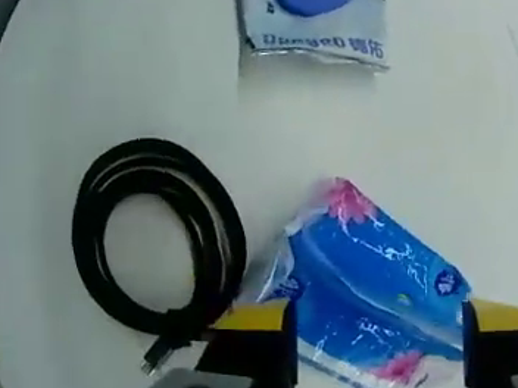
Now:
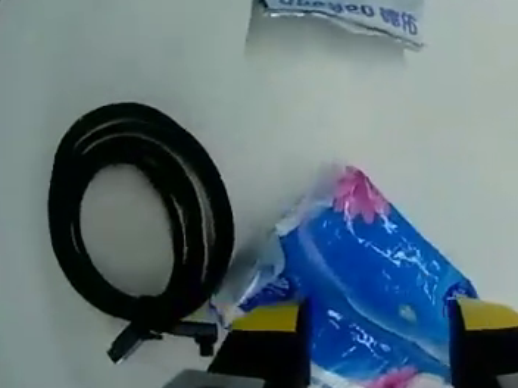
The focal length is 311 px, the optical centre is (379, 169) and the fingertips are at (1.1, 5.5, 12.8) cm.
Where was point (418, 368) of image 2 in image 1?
[422, 350]
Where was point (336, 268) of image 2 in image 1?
[337, 264]
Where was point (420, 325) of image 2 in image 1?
[415, 309]
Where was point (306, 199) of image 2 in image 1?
[303, 207]
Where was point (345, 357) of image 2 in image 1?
[354, 346]
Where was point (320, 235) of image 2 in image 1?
[319, 238]
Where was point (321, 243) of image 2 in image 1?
[322, 244]
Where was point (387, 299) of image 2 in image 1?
[385, 289]
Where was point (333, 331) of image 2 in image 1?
[340, 322]
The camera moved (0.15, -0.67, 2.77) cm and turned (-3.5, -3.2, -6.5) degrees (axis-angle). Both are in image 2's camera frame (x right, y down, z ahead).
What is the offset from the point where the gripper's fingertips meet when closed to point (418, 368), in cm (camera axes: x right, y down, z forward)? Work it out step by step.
In image 1: (422, 350)
Lens distortion: too large to triangulate
Depth ≈ 15.4 cm
Right of the camera ≈ 2.3 cm
Down from the camera ≈ 11.6 cm
From the fingertips = (right, down, depth) - fingertips = (2.3, 11.6, 15.4) - (1.1, 5.5, 12.8) = (1.2, 6.1, 2.6) cm
Would the fingertips close on that exact spot? no
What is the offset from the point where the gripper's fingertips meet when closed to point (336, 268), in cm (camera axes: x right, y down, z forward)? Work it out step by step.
In image 1: (337, 264)
Lens distortion: small
Corrected for the turn = (337, 264) rotated by (3.5, 3.2, 6.5) degrees = (346, 239)
Disparity in y = 239 - 268 = -29 px
Pixels from centre = 239 - 169 = 70 px
Depth = (focal length · move down - pixels from centre · move ahead) / disparity = (311 · (-0.67) - 70 · 2.77) / (-29) = (-208.37 - 193.9) / (-29) = -402.27 / (-29) = 13.9 cm
Right of the camera ≈ -2.0 cm
Down from the camera ≈ 4.6 cm
From the fingertips = (right, down, depth) - fingertips = (-2.0, 4.6, 13.9) - (1.1, 5.5, 12.8) = (-3.1, -0.9, 1.1) cm
Would the fingertips close on that exact spot? maybe
